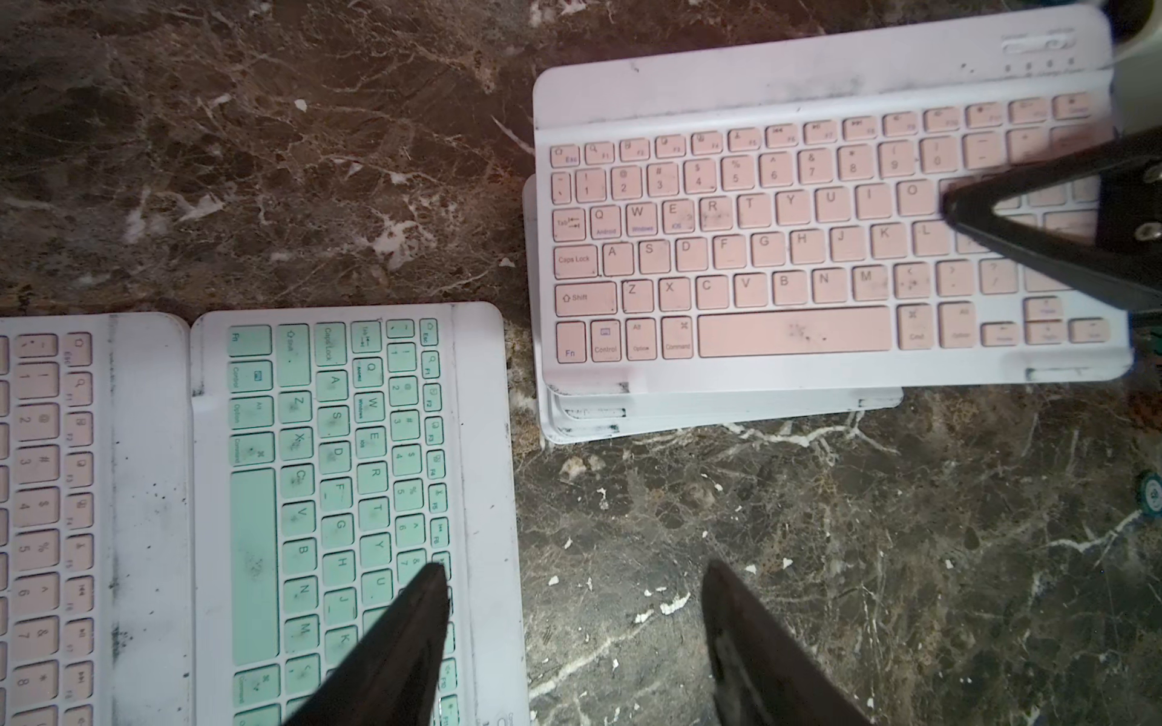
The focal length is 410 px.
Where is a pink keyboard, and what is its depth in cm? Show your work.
Position in the image: (748, 240)
Edges: (828, 118), (836, 352)
Size in pixels = √((836 - 828)² + (352 - 118)²) = 234 px
Real size ≈ 9.5 cm
Distance from the camera = focal length × real size / size in pixels = 410 × 9.5 / 234 = 16.6 cm
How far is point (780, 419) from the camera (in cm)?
28.4
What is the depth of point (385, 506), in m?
0.210
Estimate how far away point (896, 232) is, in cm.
17.4
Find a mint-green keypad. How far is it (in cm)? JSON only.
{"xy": [252, 412], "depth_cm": 19.9}
